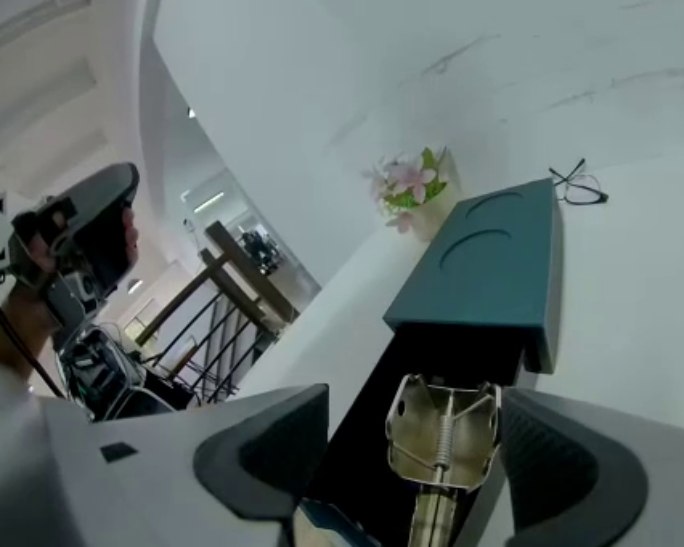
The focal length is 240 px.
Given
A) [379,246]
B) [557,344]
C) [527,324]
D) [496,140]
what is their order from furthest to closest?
[379,246]
[496,140]
[557,344]
[527,324]

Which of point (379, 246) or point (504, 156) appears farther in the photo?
point (379, 246)

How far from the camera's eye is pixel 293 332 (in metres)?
0.545

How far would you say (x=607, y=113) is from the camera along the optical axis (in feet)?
0.640

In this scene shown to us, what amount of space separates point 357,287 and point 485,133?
0.411m

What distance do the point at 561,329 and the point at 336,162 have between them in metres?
0.680

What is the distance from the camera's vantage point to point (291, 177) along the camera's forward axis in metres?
0.860

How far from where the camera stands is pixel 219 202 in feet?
15.991

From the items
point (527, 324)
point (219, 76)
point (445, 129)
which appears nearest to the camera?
point (527, 324)

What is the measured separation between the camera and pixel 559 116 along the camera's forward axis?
25.9cm

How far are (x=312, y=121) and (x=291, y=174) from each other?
24.6 cm

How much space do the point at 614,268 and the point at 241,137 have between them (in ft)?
3.720

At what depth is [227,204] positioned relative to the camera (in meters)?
4.982

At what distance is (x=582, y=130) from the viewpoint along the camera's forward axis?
24.5cm

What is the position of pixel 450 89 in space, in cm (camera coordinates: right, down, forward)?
(18.6, -35.7, 36.2)

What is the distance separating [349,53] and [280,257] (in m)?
5.570

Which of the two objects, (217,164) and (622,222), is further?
(217,164)

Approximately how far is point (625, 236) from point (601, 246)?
1.36 inches

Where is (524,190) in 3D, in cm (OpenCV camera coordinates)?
(23.3, -11.3, 24.8)

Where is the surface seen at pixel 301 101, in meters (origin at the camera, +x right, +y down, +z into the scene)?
(-0.136, -0.472, 0.609)

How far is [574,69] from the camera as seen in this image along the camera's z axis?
0.196 metres

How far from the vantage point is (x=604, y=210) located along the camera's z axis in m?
0.200

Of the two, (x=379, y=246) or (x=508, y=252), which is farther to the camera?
(x=379, y=246)
